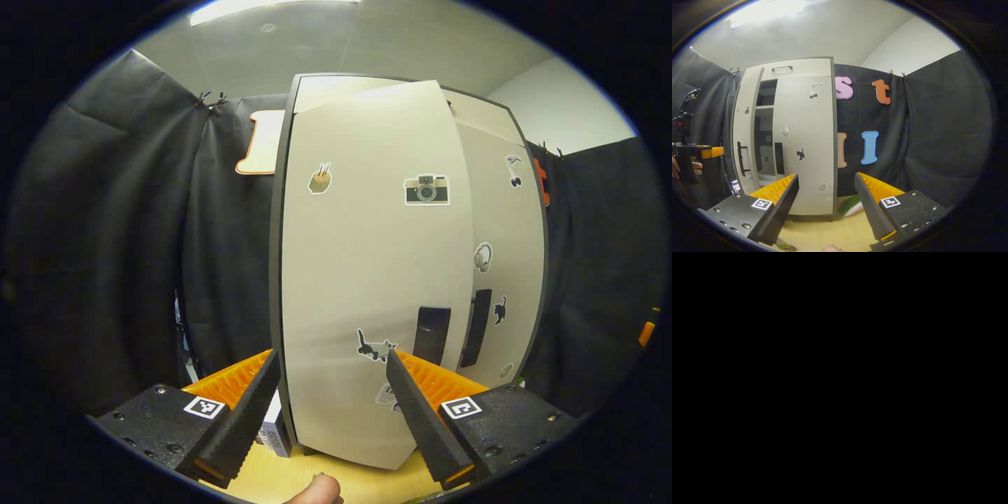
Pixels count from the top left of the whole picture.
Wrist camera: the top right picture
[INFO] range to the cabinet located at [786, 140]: 39.3 centimeters
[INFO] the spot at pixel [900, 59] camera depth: 117.0 centimeters
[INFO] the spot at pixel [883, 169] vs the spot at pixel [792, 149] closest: the spot at pixel [792, 149]
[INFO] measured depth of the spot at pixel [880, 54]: 158.6 centimeters
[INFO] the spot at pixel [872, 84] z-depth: 93.7 centimeters
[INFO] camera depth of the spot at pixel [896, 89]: 99.6 centimeters
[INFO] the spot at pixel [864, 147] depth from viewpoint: 86.8 centimeters
